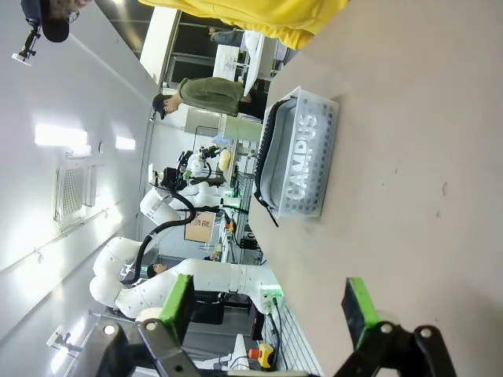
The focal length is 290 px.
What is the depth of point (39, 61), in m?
2.499
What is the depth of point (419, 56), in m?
0.242
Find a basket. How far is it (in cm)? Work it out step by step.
Position in the image: (310, 157)
Edge pixels: (283, 216), (307, 91)
Size in the image = sqrt((307 - 283)**2 + (216 - 91)**2) = 127 px
Physical size ~ 20.5 cm
Distance from the camera = focal length * physical size / size in the image = 290 * 20.5 / 127 = 46.8 cm
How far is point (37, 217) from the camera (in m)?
2.812
